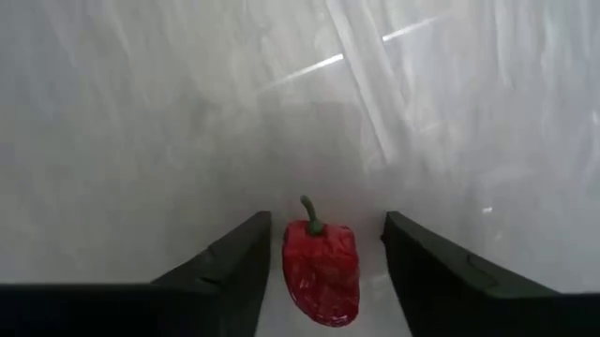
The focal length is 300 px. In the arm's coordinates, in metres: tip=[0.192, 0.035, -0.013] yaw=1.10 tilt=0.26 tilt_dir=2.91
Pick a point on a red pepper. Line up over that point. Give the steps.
Red pepper: pixel (321, 272)
Where the gripper would land: (329, 221)
Offset right in the image ~ -0.003 m
Offset up in the image ~ -0.013 m
Image right, in the arm's axes = (cos(yaw), sin(yaw)) = (cos(1.10), sin(1.10)) = (0.454, 0.891)
Image up, in the arm's axes = (-sin(yaw), cos(yaw)) = (-0.891, 0.454)
Move = offset right * image right + offset up * image up = -0.003 * (0.454, 0.891) + (-0.013) * (-0.891, 0.454) = (0.010, -0.009) m
Goal = tip + move = (0.192, 0.035) + (0.010, -0.009) = (0.202, 0.026) m
Length of the move = sqrt(0.010**2 + (-0.009)**2) = 0.013 m
Lined up before the move (within 0.02 m)? 0.013 < 0.02, so yes
